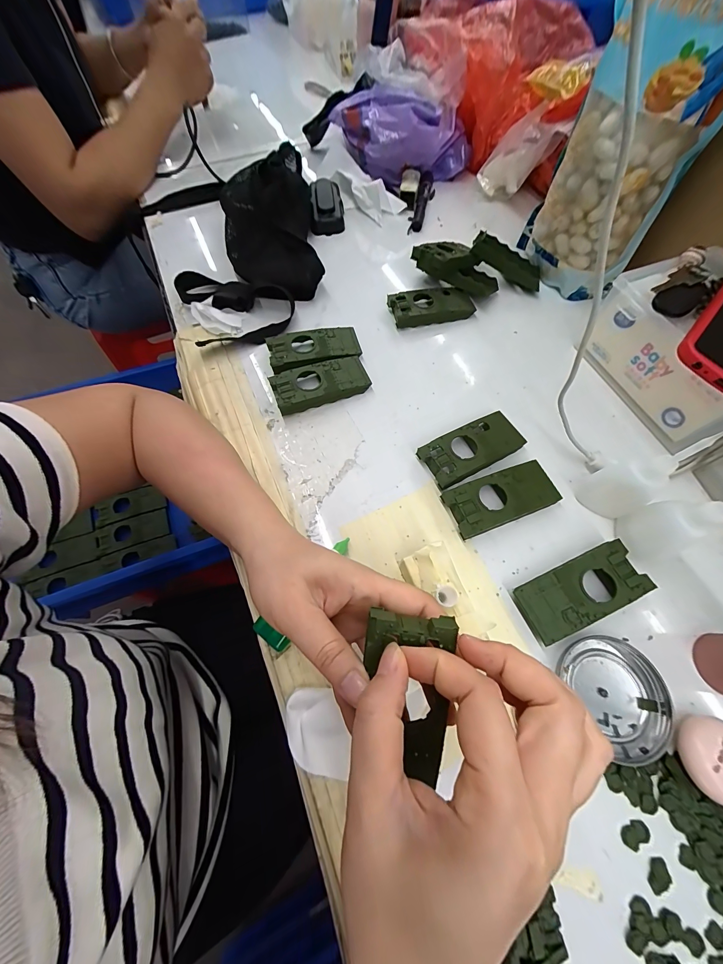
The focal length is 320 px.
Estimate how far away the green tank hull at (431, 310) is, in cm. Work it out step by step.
Opposite edges: (391, 312), (471, 300)
Physical size ≈ 10.4 cm
Size in the image = sqrt((471 - 391)^2 + (312 - 300)^2) = 81 px
Distance = focal length * physical size / size in the image = 320 * 10.4 / 81 = 41.1 cm
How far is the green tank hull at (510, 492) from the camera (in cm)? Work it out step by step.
Opposite edges: (453, 517), (549, 478)
Physical size ≈ 9.8 cm
Size in the image = sqrt((549 - 453)^2 + (517 - 478)^2) = 104 px
Distance = focal length * physical size / size in the image = 320 * 9.8 / 104 = 30.2 cm
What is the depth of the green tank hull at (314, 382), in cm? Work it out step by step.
Opposite edges: (274, 397), (365, 369)
Physical size ≈ 10.5 cm
Size in the image = sqrt((365 - 274)^2 + (397 - 369)^2) = 95 px
Distance = focal length * physical size / size in the image = 320 * 10.5 / 95 = 35.4 cm
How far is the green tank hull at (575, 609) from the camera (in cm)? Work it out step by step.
Opposite edges: (525, 620), (632, 564)
Physical size ≈ 10.1 cm
Size in the image = sqrt((632 - 525)^2 + (620 - 564)^2) = 121 px
Distance = focal length * physical size / size in the image = 320 * 10.1 / 121 = 26.7 cm
